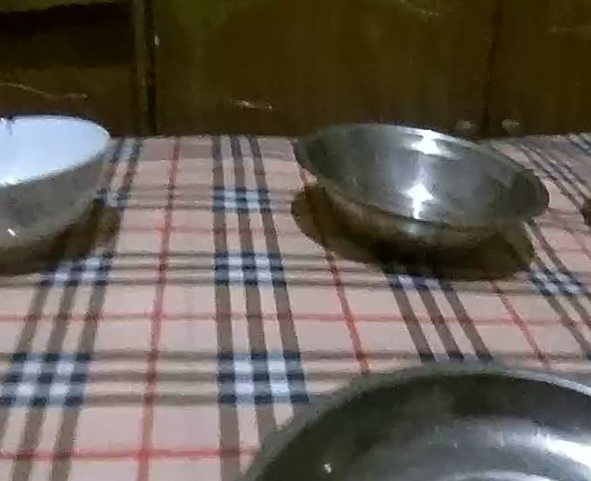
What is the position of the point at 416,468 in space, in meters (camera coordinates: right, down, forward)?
(0.046, 0.083, 0.239)

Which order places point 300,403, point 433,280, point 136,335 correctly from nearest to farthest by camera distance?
point 300,403
point 136,335
point 433,280

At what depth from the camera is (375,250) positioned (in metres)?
0.427

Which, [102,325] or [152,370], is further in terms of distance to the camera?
[102,325]

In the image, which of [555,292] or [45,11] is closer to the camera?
[555,292]

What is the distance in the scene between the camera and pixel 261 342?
0.329 metres

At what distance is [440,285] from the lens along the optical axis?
15.58 inches

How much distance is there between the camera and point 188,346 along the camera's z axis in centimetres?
32.0

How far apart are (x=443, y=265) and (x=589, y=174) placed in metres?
0.290

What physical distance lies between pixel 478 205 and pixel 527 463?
0.814ft

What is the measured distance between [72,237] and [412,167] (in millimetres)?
244

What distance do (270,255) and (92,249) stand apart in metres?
0.108

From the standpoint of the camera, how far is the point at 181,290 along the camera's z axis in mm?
366

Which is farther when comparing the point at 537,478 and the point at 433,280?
the point at 433,280

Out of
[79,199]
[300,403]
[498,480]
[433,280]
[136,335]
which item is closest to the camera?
[498,480]

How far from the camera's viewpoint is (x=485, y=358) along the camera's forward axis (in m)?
0.332

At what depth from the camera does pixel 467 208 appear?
0.468 metres

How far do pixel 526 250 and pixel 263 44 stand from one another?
1.261ft

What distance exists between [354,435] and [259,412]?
5.9cm

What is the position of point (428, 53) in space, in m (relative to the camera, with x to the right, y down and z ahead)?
(0.147, -0.211, 0.727)

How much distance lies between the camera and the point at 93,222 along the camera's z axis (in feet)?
1.423

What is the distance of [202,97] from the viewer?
73.0 centimetres

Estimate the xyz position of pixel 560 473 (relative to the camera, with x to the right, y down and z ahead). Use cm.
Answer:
(10.7, 8.6, 24.2)
